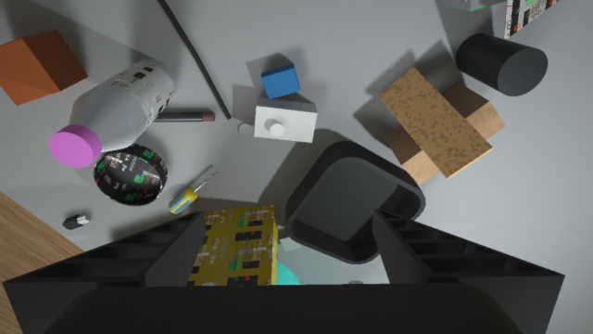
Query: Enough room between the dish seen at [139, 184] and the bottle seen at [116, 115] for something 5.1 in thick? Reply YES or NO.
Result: NO
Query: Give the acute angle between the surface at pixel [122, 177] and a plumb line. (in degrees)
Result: 90 deg
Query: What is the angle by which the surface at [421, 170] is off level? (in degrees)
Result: 0 deg
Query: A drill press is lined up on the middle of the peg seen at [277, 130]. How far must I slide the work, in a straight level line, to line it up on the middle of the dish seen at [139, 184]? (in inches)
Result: 8.5 in
